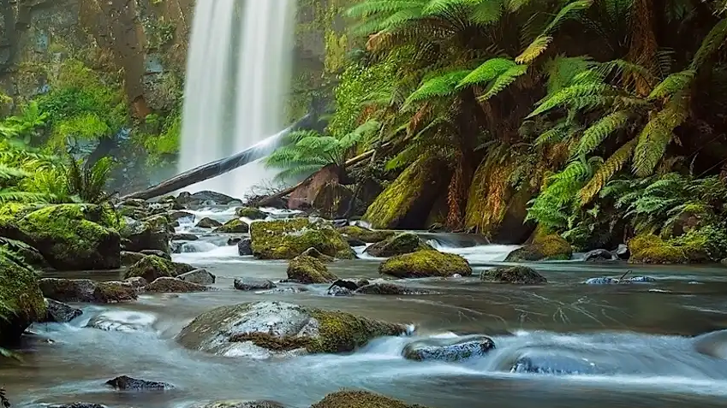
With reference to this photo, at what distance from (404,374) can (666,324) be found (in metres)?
1.90

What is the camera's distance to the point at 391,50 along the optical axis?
13.6m

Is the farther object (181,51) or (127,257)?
(181,51)

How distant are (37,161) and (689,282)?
210 inches

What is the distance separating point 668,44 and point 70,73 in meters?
18.7

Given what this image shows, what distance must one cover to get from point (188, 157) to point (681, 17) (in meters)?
15.0

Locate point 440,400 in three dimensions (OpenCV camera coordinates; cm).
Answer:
(33, 90, 419)

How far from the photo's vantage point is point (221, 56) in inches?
870

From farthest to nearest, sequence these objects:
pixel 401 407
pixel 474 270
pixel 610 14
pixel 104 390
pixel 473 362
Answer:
pixel 610 14 → pixel 474 270 → pixel 473 362 → pixel 104 390 → pixel 401 407

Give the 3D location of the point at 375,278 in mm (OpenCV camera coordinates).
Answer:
(77, 665, 8019)

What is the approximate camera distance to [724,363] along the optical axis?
493cm

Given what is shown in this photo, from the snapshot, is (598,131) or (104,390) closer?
(104,390)

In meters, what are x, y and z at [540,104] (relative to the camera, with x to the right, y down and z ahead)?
(1.94, -1.14, 10.16)

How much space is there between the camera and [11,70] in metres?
24.4

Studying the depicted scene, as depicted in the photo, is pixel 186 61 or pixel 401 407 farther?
pixel 186 61

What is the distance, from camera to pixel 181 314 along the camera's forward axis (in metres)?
5.99

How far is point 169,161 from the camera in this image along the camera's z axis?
23639 mm

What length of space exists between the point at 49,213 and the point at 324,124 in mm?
12557

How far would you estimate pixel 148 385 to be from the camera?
162 inches

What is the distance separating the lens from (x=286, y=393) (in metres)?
4.17

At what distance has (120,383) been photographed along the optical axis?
4.10 metres

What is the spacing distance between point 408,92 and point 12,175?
36.2 ft

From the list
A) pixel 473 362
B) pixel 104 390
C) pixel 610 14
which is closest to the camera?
pixel 104 390
